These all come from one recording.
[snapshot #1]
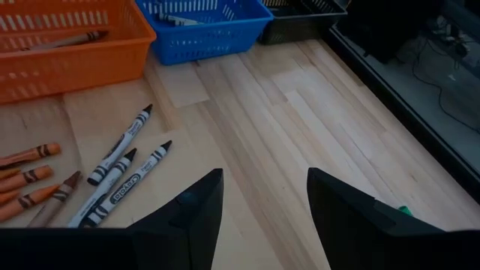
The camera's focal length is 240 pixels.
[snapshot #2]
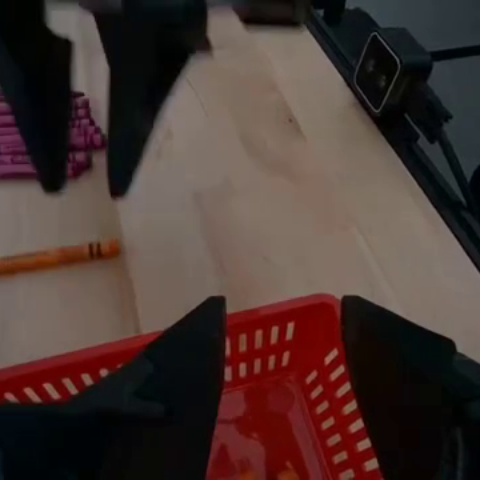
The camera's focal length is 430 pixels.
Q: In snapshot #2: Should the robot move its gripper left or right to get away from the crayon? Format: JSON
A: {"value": "right"}
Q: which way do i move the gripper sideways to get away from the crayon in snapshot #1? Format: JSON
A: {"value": "right"}
